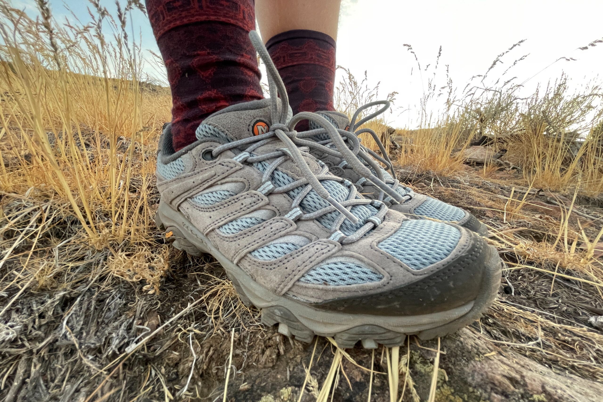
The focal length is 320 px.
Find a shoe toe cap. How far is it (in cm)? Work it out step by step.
Position in the image: (432, 284)
Endpoints: (316, 306), (499, 261)
Apparent size = √((499 - 316)² + (306 - 261)²) = 188 px
True size ≈ 10.7 cm
Depth = focal length × true size / apparent size = 320 × 10.7 / 188 = 18.2 cm
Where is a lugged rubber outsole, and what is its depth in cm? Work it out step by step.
Position in the image: (326, 319)
Endpoints: (157, 225), (476, 319)
Apparent size = √((476 - 157)² + (319 - 225)²) = 333 px
True size ≈ 19.8 cm
Depth = focal length × true size / apparent size = 320 × 19.8 / 333 = 19.0 cm
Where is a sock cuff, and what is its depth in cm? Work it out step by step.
Position in the image: (302, 49)
Endpoints: (266, 47), (335, 51)
Apparent size = √((335 - 266)² + (51 - 47)²) = 69 px
True size ≈ 7.7 cm
Depth = focal length × true size / apparent size = 320 × 7.7 / 69 = 35.7 cm
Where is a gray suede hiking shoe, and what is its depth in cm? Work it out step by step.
Position in the image: (315, 234)
Endpoints: (160, 145), (471, 321)
Apparent size = √((471 - 160)² + (321 - 145)²) = 357 px
True size ≈ 23.8 cm
Depth = focal length × true size / apparent size = 320 × 23.8 / 357 = 21.3 cm
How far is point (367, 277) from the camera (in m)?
0.19
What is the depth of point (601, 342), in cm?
21.1
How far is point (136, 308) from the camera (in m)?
0.22
